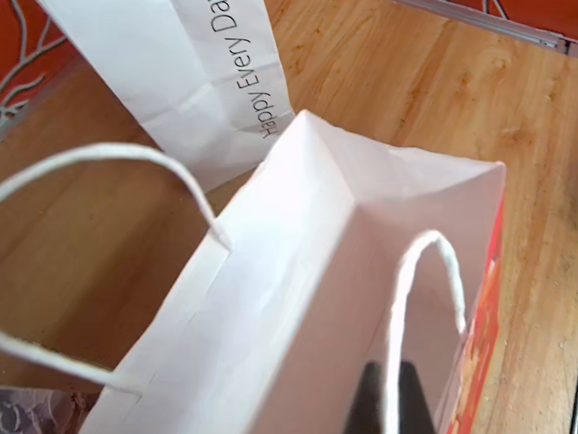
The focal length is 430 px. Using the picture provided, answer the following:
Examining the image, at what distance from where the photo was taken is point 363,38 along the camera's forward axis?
588 millimetres

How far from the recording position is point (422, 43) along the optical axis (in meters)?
0.57

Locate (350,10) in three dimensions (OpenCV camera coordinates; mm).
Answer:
(94, -298, 616)

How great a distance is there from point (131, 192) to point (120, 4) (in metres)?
0.26

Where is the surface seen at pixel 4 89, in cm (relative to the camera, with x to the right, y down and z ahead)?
(-35.6, -16.3, 63.4)

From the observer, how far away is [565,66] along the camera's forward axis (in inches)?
19.85

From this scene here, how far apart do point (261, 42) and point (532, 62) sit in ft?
1.28

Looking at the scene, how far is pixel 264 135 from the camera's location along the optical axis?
503 mm

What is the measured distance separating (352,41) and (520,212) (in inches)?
12.87

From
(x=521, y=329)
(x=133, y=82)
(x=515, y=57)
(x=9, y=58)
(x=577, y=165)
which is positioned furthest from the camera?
(x=9, y=58)

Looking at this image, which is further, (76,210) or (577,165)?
(76,210)

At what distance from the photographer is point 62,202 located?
0.57 meters

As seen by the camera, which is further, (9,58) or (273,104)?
(9,58)

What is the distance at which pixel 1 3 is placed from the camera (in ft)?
1.92

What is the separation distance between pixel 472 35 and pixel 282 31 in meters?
0.28

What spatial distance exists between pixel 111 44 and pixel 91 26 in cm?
1.9

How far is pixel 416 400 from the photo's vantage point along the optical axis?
0.09 m

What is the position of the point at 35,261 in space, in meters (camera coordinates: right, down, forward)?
(-0.257, 0.037, 0.543)

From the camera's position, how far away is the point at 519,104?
19.60 inches

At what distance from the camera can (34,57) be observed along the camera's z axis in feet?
2.12

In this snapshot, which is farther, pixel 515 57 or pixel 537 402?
pixel 515 57

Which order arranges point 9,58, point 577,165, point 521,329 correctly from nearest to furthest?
point 521,329 → point 577,165 → point 9,58

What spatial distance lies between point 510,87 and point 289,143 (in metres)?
0.41
